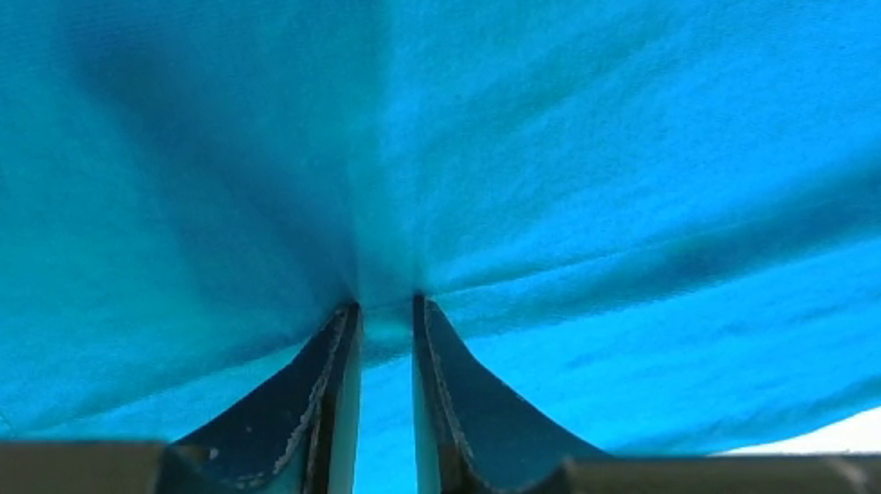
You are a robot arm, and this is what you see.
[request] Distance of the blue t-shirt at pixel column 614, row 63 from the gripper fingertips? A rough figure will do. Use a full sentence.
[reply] Right now, the blue t-shirt at pixel column 614, row 63 is 3 inches from the gripper tips.
